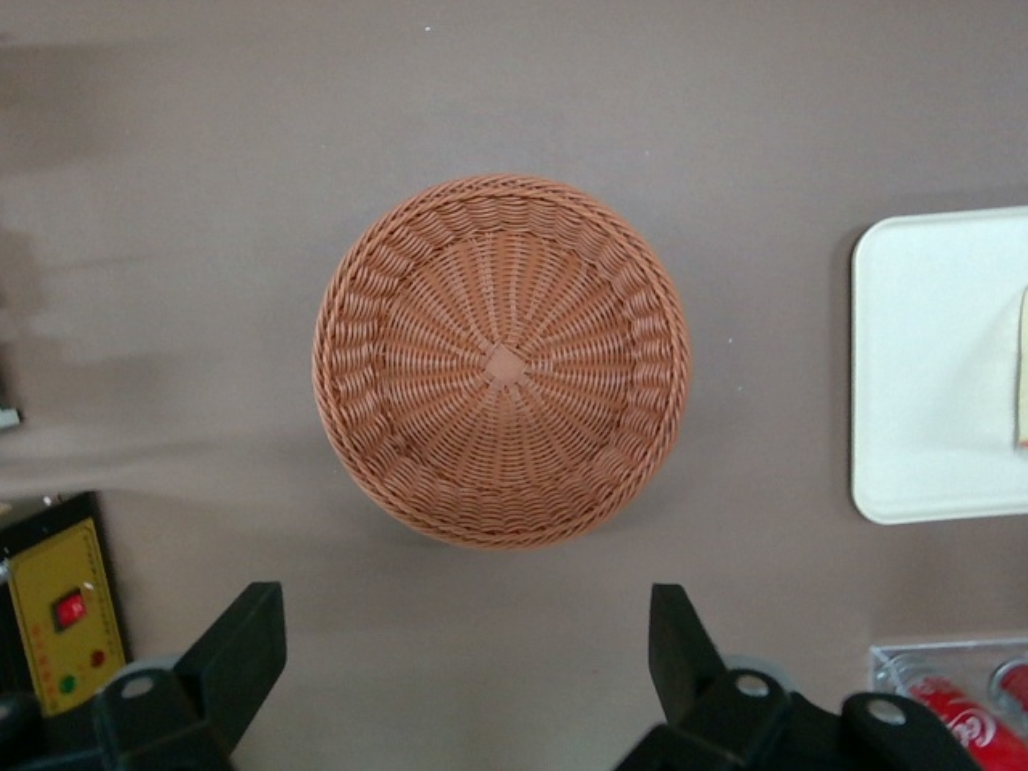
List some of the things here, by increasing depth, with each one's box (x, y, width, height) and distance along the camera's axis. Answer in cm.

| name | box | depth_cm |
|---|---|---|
| yellow black control box | [0, 493, 128, 225] | 50.1 |
| round brown wicker basket | [313, 175, 378, 374] | 52.3 |
| white plastic tray | [851, 207, 177, 317] | 53.0 |
| red soda can | [893, 657, 135, 114] | 54.9 |
| clear plastic container | [871, 638, 157, 133] | 58.1 |

